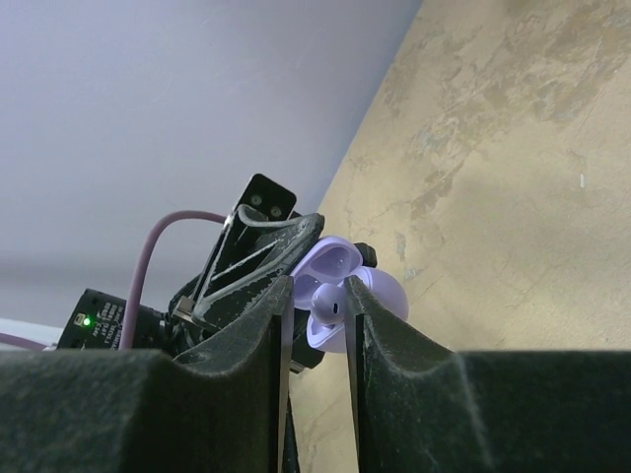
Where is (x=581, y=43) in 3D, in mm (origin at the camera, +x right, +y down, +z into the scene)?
(178, -136, 262)

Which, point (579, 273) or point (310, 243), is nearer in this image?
point (310, 243)

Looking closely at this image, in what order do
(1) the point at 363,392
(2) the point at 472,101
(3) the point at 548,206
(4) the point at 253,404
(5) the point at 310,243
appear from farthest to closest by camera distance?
(2) the point at 472,101, (3) the point at 548,206, (5) the point at 310,243, (1) the point at 363,392, (4) the point at 253,404

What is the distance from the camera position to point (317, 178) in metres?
0.683

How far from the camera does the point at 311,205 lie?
0.703m

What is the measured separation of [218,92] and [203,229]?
235mm

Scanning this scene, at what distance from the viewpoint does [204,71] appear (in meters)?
0.581

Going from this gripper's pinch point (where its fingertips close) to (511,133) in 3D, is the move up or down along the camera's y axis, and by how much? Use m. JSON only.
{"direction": "up", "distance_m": 0.099}

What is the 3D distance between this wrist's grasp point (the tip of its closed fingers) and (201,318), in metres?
0.075

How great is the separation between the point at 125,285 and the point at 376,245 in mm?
518

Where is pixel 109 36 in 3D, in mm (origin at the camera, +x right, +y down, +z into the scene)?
(-301, -291, 542)

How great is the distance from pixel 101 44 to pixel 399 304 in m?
0.604

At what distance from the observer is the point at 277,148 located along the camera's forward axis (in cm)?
64.9

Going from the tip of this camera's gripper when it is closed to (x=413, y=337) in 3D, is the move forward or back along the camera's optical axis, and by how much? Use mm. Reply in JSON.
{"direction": "back", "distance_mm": 64}

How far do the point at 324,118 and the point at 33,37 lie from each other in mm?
425

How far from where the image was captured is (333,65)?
60.5 centimetres

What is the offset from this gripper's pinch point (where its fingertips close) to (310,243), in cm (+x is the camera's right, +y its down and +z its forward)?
(-0.4, -1.5, 1.5)

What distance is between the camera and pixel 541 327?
0.219 metres

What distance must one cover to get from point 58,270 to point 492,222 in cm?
72.0

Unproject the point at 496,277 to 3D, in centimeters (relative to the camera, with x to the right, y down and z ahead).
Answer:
(11.8, 2.4, 26.1)

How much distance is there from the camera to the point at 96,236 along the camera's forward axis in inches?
26.24

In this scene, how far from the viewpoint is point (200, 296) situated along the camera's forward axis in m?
0.204

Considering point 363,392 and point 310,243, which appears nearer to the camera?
point 363,392

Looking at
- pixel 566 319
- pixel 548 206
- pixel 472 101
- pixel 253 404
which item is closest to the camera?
pixel 253 404

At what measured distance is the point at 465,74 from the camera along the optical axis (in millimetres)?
382

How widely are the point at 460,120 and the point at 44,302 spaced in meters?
0.761
